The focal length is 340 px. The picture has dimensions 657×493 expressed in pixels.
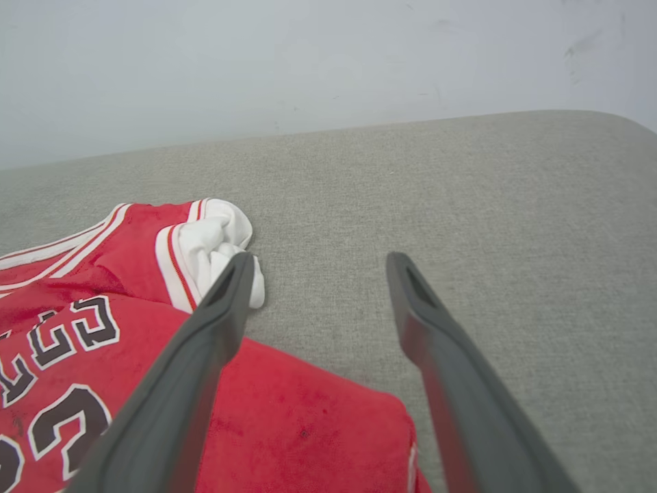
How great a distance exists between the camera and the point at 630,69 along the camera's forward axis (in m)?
0.499

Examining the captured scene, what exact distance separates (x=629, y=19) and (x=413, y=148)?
16.29 inches

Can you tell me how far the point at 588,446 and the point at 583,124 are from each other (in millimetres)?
348

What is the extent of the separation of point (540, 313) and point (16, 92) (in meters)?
0.807

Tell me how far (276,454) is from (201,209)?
0.185 meters

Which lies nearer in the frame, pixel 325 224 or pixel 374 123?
pixel 325 224

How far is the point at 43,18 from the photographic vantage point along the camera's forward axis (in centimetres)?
45.8

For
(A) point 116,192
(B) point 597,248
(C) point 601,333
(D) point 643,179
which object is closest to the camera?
(C) point 601,333

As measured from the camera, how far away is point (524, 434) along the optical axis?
57mm

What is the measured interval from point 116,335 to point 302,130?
0.476 m

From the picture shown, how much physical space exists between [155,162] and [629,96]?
0.720 m

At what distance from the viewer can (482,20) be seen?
462 mm

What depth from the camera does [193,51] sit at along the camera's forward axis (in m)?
0.493

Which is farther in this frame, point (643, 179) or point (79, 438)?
point (643, 179)

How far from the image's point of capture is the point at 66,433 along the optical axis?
16.2 centimetres

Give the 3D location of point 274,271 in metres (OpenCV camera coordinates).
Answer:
(-0.039, 0.018, 0.243)

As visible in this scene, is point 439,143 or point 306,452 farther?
point 439,143

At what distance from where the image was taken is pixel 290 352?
199 millimetres

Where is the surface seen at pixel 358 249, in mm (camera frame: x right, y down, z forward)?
(22, 2, 249)

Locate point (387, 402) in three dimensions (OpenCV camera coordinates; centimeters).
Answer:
(2.6, 6.9, 14.8)

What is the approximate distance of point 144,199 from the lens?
1.079 feet

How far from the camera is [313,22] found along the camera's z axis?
46.6cm

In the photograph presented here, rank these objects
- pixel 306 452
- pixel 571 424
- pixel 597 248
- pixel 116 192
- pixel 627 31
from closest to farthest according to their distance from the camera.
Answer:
pixel 306 452 → pixel 571 424 → pixel 597 248 → pixel 116 192 → pixel 627 31
